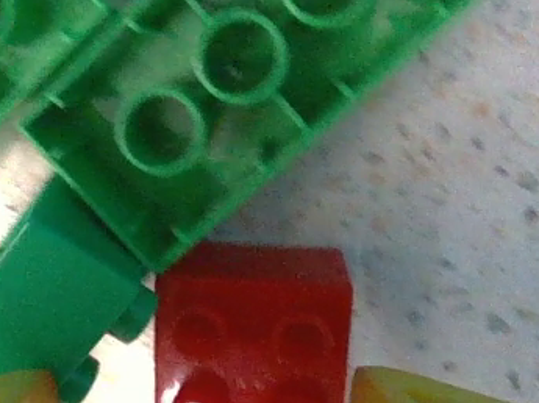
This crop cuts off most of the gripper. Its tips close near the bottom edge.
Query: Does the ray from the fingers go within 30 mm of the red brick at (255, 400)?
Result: Yes
